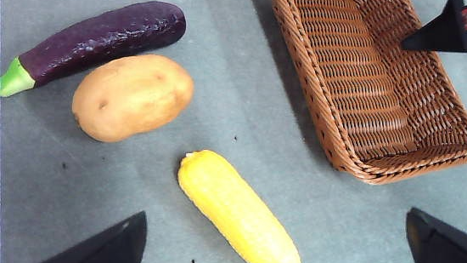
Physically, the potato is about 3.6 inches in length.
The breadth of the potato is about 2.4 inches.
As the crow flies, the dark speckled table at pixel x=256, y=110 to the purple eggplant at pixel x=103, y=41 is 6.1 inches.
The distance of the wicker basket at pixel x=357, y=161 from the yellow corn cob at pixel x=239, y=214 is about 4.6 inches.
